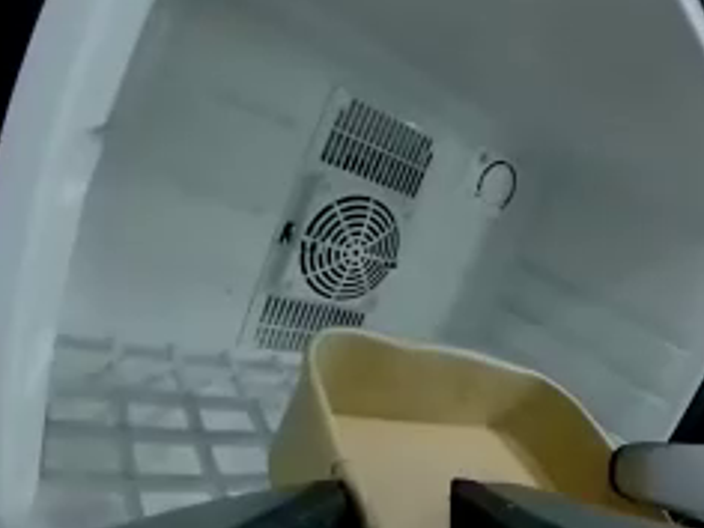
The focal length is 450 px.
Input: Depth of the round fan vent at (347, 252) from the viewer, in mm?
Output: 319 millimetres.
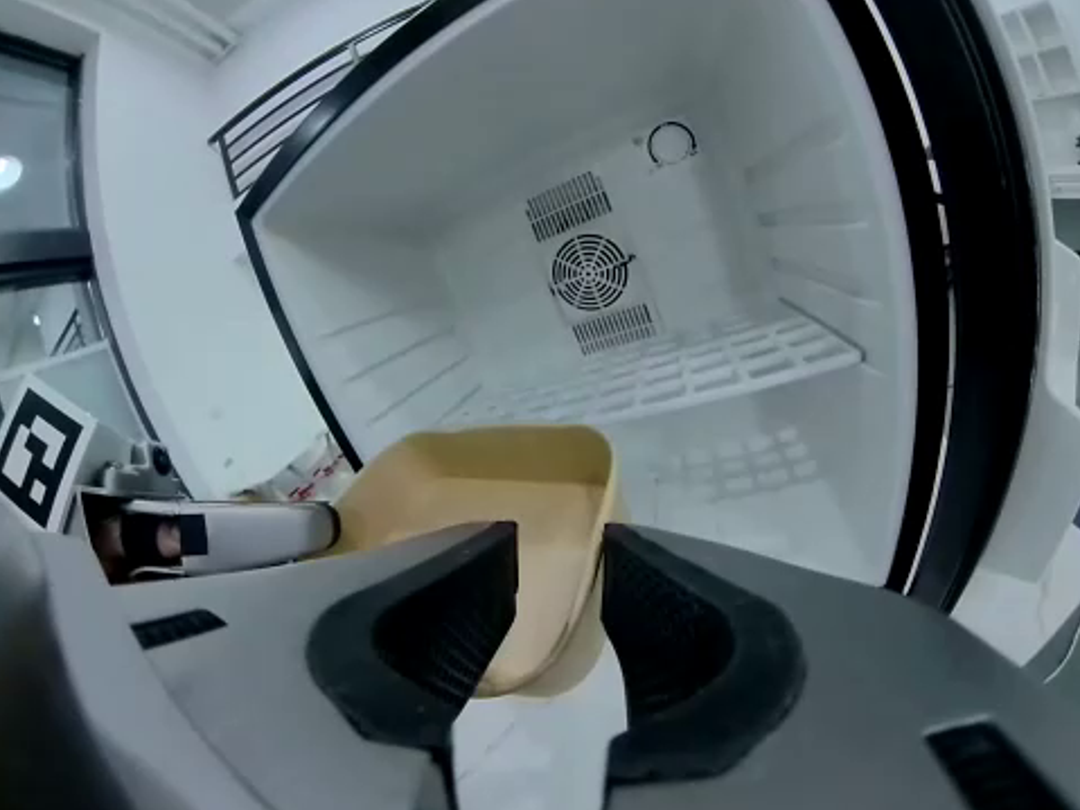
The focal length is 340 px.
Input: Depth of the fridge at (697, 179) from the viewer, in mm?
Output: 294 millimetres.
